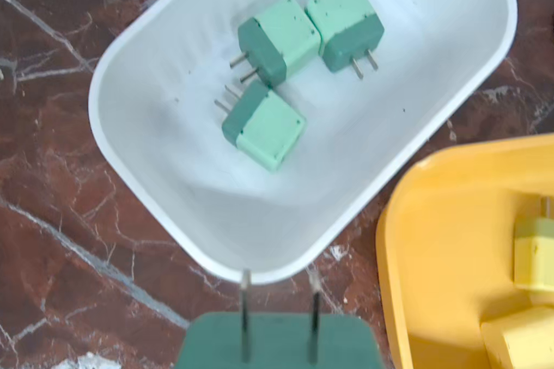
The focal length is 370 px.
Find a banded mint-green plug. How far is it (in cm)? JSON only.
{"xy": [262, 126], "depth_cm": 24.4}
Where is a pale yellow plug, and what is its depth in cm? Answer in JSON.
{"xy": [527, 342], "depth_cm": 23.4}
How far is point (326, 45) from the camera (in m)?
0.254
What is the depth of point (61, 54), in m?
0.276
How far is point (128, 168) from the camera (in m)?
0.204
